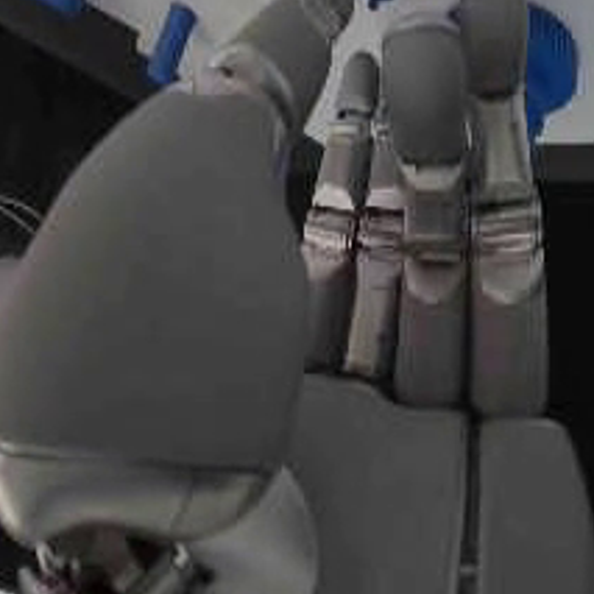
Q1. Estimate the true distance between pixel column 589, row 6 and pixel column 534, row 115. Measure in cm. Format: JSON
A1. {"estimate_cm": 4.8}

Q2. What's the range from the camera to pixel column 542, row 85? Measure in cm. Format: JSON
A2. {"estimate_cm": 11.6}

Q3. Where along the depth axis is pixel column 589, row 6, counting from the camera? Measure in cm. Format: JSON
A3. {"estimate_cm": 8.6}

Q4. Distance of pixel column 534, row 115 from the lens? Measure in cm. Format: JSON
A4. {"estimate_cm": 13.3}

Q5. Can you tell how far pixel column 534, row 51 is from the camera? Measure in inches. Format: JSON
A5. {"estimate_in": 4.0}

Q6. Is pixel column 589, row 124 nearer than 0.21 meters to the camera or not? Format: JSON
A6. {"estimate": true}

